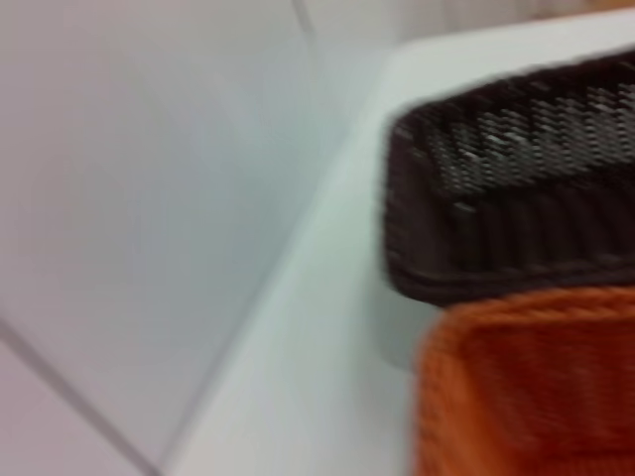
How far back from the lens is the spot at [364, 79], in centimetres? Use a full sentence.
The spot at [364, 79] is at a depth of 82.8 centimetres.
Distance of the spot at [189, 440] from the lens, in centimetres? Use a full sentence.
The camera sees the spot at [189, 440] at a depth of 49.8 centimetres.
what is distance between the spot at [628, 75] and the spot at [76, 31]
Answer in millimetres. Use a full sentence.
From the spot at [628, 75] to the spot at [76, 31] it is 470 millimetres.
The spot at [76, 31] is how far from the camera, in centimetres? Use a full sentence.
The estimated depth of the spot at [76, 31] from the camera is 39.6 centimetres.
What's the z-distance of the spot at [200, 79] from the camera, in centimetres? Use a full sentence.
In this image, the depth of the spot at [200, 79] is roughly 50.9 centimetres.
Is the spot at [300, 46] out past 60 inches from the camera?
No
